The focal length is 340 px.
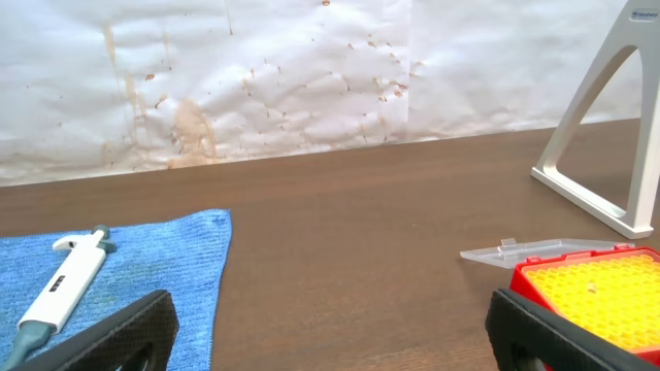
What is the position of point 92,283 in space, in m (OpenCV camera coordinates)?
(-0.236, 0.100, 0.340)

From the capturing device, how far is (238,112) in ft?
1.883

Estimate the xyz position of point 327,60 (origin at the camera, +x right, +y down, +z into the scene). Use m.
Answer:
(0.008, -0.211, 0.559)

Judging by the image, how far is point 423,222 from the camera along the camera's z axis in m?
0.415

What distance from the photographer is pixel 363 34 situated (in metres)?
0.551

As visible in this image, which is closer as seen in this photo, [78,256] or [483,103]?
[78,256]

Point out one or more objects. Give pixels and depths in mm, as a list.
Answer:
- pipette (67,283): 321 mm
- cloth (165,269): 356 mm

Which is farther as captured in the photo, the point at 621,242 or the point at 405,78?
the point at 405,78

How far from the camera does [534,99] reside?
649 mm

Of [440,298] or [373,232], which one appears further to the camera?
[373,232]

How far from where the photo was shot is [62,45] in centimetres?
49.6

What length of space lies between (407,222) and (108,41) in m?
0.512

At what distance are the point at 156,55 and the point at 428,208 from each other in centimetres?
47.0

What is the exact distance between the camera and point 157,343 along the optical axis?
0.091 m

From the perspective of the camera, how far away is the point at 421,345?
0.877 feet

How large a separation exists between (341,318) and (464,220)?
0.214 metres

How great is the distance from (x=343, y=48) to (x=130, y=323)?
0.549 m

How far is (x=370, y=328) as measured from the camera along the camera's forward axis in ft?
0.933
